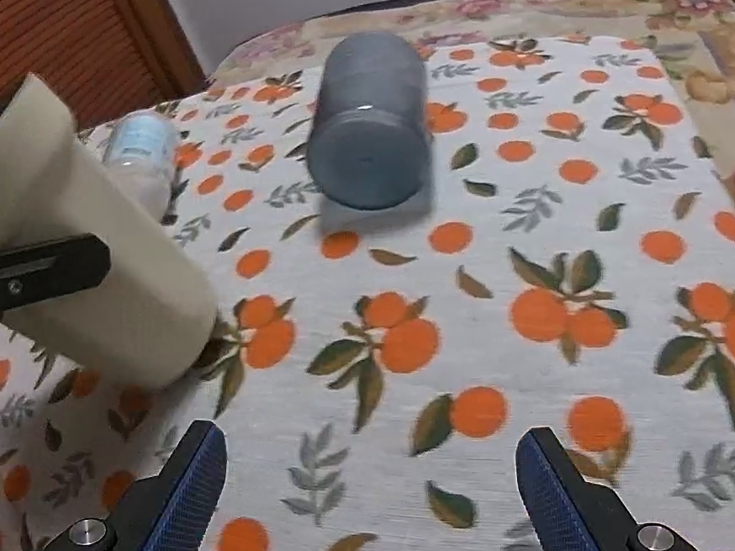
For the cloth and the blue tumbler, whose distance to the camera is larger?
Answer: the blue tumbler
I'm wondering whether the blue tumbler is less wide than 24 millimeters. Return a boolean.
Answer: false
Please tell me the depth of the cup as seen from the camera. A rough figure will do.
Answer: 184 millimeters
